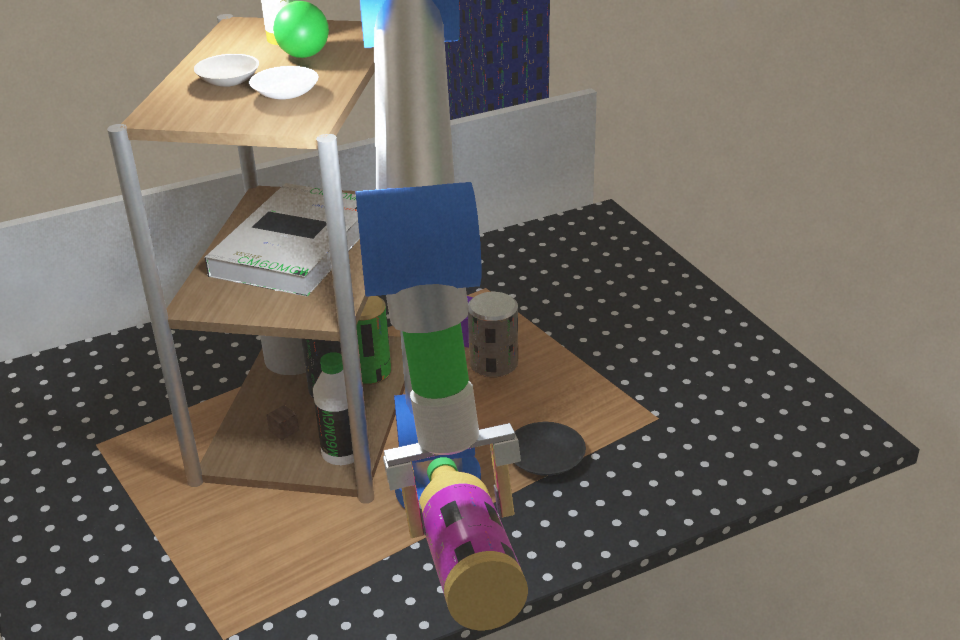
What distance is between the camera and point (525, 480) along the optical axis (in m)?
1.541

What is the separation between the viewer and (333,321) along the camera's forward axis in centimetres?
139.0

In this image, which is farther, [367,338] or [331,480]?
[367,338]

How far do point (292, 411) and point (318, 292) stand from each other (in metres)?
0.235

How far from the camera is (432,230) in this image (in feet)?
2.978

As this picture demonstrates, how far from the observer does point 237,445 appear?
1.594 metres

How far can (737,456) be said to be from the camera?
1570mm

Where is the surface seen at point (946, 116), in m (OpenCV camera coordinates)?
(1.540, -0.672, 3.821)

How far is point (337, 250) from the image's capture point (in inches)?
50.93

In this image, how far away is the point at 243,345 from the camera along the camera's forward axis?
1.815 m

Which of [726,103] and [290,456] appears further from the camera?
[726,103]

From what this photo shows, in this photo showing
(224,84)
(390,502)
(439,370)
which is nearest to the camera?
(439,370)

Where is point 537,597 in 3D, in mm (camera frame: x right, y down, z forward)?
(68, 329, 1374)

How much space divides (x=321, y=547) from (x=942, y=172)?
2.699 meters

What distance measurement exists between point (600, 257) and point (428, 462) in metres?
0.672

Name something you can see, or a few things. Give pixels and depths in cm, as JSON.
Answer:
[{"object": "bowl", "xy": [284, 82], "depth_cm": 134.3}]

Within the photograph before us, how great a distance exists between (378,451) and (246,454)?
18.0 centimetres

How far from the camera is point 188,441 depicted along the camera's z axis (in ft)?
4.933
